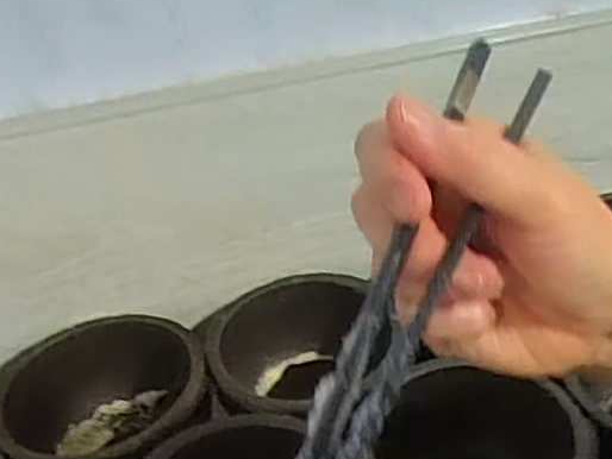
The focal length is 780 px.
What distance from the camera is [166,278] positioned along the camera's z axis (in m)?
0.627

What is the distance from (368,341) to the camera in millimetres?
223

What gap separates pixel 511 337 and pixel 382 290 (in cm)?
7.1

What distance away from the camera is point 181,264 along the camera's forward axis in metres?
0.625

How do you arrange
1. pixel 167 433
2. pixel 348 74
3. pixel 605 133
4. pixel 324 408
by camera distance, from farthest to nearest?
pixel 605 133 → pixel 348 74 → pixel 167 433 → pixel 324 408

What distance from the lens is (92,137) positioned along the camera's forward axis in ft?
1.809

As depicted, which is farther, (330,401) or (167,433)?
(167,433)

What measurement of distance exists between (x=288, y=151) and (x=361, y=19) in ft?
0.376

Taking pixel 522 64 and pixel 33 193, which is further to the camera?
pixel 522 64

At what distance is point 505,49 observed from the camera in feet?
1.999

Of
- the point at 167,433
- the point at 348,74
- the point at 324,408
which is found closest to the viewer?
the point at 324,408

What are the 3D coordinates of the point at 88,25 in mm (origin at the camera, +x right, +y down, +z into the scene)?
(-135, -127, 530)

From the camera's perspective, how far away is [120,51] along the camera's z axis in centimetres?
54.7

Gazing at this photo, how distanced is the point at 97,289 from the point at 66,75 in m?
0.163

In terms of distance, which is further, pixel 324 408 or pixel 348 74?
pixel 348 74

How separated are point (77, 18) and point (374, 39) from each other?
222mm

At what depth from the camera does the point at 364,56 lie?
0.580m

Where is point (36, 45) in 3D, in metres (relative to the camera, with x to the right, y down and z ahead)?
(-0.166, -0.113, 0.527)

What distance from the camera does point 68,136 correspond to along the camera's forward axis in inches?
21.50

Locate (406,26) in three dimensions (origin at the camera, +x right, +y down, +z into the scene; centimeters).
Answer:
(8.0, -15.8, 62.2)

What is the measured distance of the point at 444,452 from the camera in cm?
54.2

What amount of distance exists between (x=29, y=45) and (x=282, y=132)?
17.2 cm
